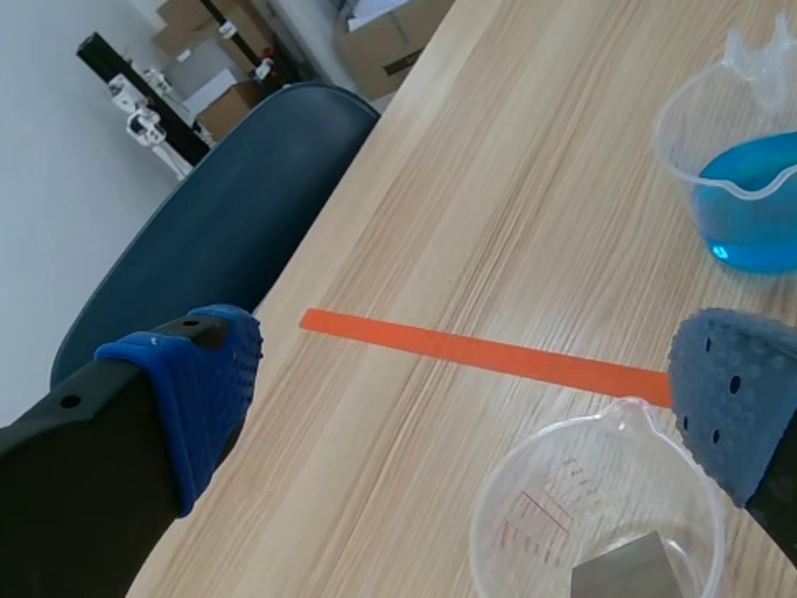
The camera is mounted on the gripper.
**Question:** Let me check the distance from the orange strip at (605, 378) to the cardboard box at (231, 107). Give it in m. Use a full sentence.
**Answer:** The distance of the orange strip at (605, 378) from the cardboard box at (231, 107) is about 2.065 metres.

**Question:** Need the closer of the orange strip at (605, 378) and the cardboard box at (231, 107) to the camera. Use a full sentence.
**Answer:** Of the two, the orange strip at (605, 378) and the cardboard box at (231, 107), the one nearest the camera is the orange strip.

